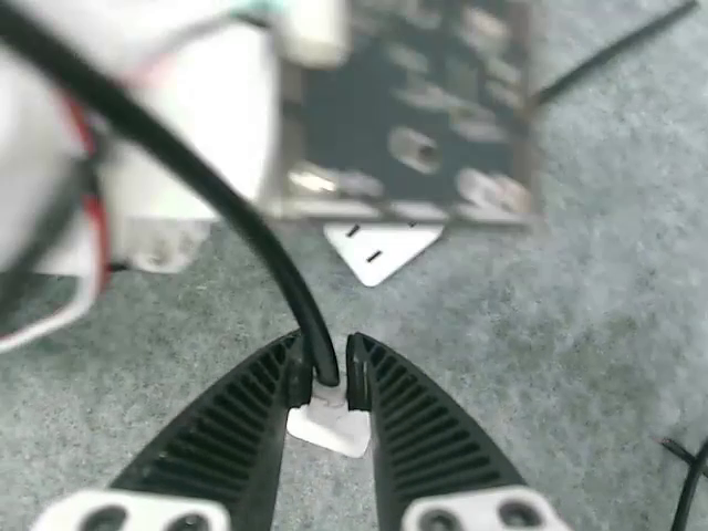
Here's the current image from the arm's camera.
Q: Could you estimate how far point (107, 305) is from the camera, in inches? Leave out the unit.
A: 8.0
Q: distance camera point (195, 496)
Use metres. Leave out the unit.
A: 0.079
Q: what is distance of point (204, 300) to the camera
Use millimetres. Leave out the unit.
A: 205
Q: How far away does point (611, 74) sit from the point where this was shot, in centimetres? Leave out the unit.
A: 21.5
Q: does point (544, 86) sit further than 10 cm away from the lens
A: Yes.
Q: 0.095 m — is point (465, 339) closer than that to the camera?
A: No.
